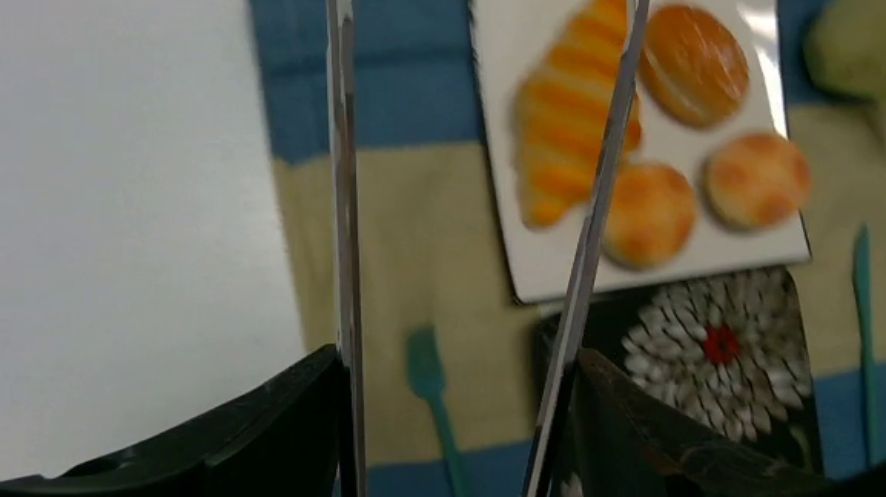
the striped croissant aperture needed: 5.2 centimeters
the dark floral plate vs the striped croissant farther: the dark floral plate
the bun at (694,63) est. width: 7.7 centimeters
